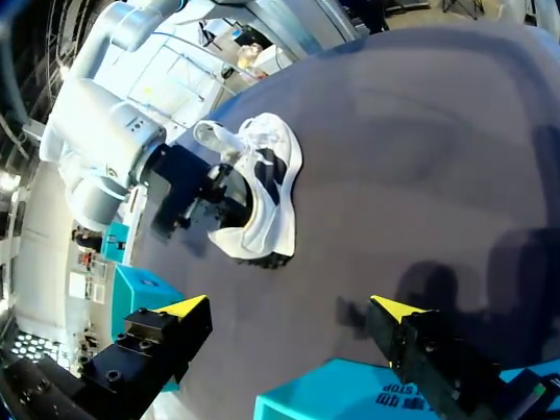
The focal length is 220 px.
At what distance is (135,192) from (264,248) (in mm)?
1708

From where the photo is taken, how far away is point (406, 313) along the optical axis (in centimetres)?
7.3

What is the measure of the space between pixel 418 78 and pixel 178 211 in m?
0.415

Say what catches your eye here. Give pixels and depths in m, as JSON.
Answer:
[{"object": "insole", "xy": [219, 139], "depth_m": 0.299}]

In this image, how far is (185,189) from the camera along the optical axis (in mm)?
238

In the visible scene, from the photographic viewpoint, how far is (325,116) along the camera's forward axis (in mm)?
375

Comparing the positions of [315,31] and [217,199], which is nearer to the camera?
[217,199]

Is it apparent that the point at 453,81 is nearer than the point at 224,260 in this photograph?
Yes

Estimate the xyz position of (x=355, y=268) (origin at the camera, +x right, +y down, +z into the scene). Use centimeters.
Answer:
(9.4, 7.3, 25.9)

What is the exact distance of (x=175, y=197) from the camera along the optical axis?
0.229m

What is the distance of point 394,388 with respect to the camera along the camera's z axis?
13.2 centimetres

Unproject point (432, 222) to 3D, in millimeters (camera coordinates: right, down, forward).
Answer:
(177, 13, 213)

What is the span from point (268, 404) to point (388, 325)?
0.128m

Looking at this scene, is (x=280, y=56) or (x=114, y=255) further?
(x=280, y=56)

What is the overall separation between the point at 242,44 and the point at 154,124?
2677mm

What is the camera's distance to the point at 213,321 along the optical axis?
15.55 inches

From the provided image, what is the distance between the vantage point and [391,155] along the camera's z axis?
272 mm

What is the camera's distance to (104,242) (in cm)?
121.2
